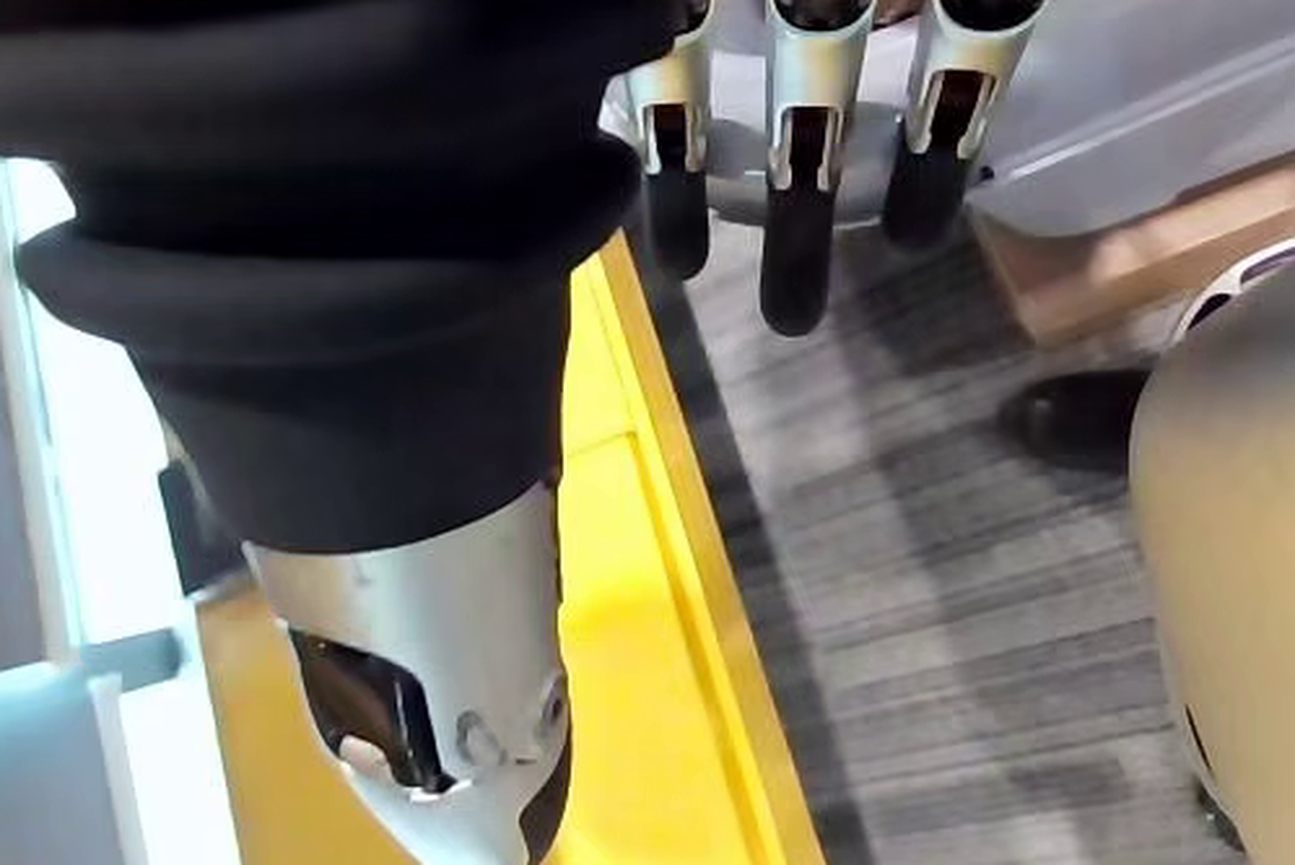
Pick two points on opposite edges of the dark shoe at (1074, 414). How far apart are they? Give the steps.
True span: about 6.3 cm
Endpoints: (1074, 375), (1074, 466)
Span in pixels = 466 - 375 = 91 px
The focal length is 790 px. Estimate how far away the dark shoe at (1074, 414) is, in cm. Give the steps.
Depth = focal length * true span / span in pixels = 790 * 6.3 / 91 = 54.7 cm
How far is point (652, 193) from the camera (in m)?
0.154
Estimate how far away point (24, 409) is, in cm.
90.7
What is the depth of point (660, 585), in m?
0.457
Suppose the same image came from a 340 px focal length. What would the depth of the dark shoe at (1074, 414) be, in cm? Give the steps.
Depth = focal length * true span / span in pixels = 340 * 6.3 / 91 = 23.5 cm
